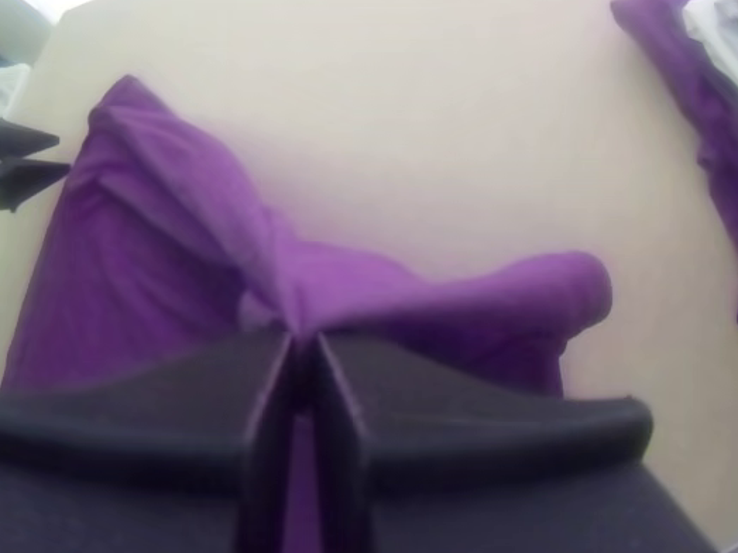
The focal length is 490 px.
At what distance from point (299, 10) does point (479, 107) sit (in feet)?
0.703

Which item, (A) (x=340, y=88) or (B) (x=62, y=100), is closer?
(A) (x=340, y=88)

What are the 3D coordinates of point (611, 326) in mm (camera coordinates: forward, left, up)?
(258, -142, -33)

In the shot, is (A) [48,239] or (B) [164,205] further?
(A) [48,239]

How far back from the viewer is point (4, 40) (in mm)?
1089

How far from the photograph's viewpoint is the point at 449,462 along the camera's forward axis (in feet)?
0.136

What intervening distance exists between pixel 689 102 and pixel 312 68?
0.298 meters

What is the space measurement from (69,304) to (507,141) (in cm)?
42.5

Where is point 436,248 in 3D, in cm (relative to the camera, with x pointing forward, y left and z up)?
(30.9, -4.3, 1.7)

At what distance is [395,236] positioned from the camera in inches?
12.66

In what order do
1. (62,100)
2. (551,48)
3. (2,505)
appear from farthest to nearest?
1. (62,100)
2. (551,48)
3. (2,505)

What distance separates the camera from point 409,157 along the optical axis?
0.330 m

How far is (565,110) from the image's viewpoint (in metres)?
0.295

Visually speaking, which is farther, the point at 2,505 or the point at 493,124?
the point at 493,124

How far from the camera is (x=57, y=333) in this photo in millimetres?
418

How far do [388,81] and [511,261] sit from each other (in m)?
0.170

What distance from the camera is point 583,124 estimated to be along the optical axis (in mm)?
288

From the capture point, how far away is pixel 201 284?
35.8 cm

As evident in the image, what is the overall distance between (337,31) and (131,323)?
0.311 meters

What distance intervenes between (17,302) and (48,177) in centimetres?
17.7

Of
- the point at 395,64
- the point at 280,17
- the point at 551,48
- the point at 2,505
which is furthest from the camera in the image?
the point at 280,17

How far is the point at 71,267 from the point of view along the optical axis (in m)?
0.433

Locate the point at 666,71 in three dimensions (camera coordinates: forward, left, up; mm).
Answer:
(244, -193, 118)
